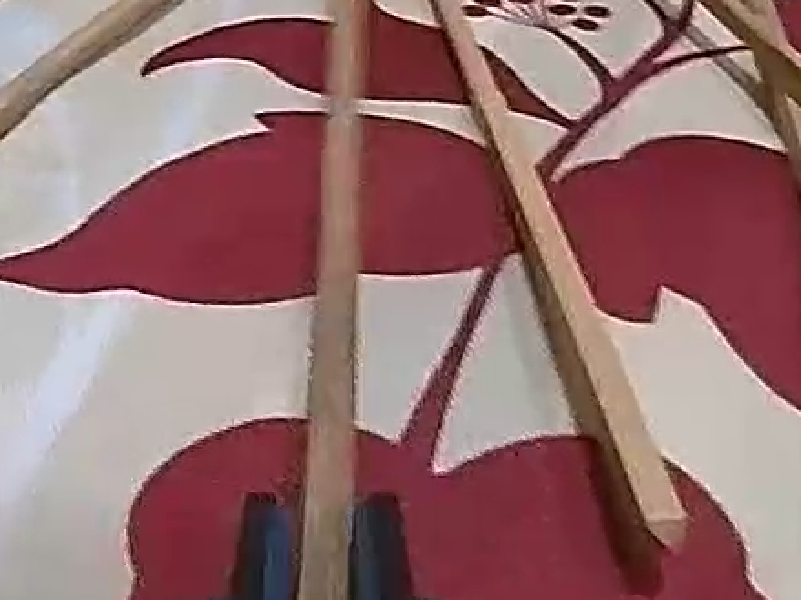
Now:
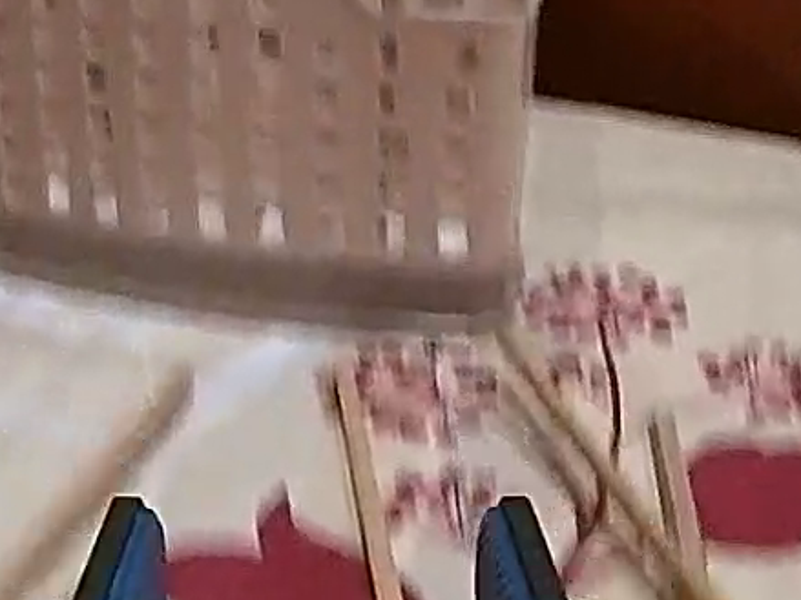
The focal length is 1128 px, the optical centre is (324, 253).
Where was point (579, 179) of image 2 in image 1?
out of view
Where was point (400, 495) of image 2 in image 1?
out of view
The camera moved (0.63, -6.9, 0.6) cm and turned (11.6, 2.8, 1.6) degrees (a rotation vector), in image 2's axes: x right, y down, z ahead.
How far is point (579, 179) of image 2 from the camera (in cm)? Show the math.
In image 1: out of view, so can't triangulate
Depth ~ 50.9 cm
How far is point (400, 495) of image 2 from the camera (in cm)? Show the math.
In image 1: out of view, so can't triangulate
Depth ~ 27.7 cm
